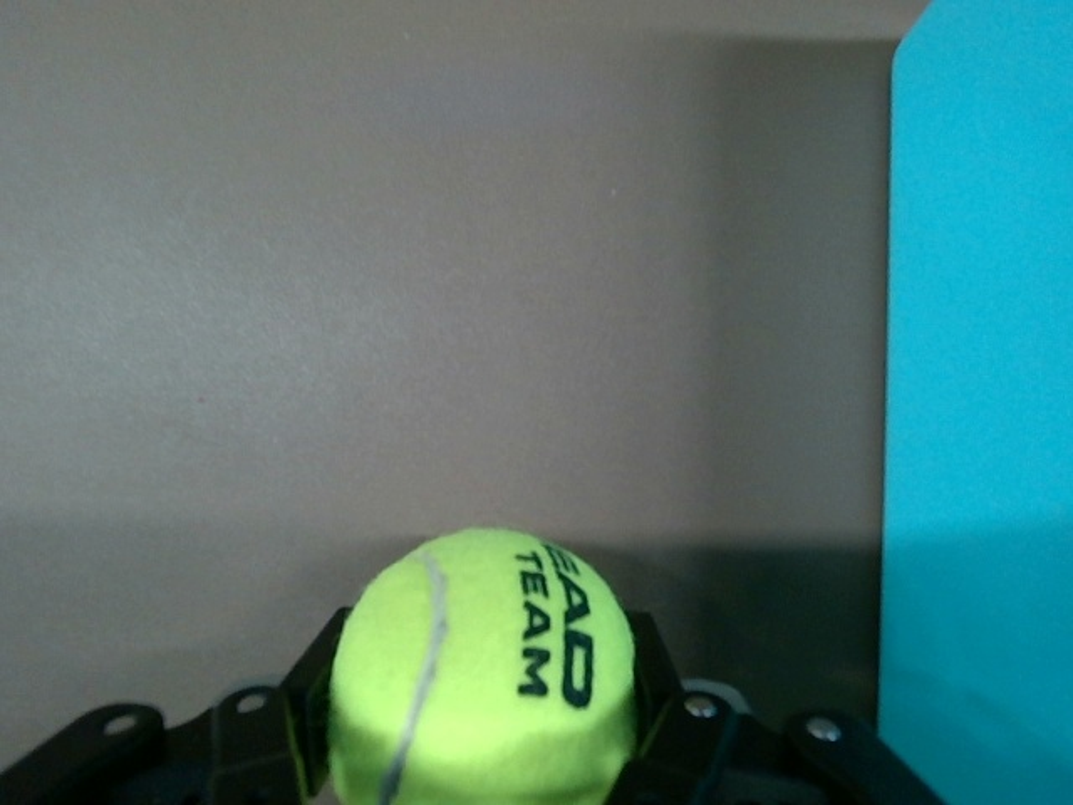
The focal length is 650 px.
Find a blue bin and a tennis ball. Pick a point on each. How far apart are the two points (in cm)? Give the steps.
Blue bin: at (981, 420), depth ~ 13.6 cm
Tennis ball: at (485, 669), depth ~ 11.2 cm
Gap in the image plane ~ 11.1 cm
Depth gap = 13.6 - 11.2 = 2.4 cm
Total distance = sqrt(gap in the image plane**2 + depth gap**2) = sqrt(11.1**2 + 2.4**2) = 11.4 cm
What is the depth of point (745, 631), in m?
0.169
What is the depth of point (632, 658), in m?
0.129
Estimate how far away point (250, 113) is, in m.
0.171
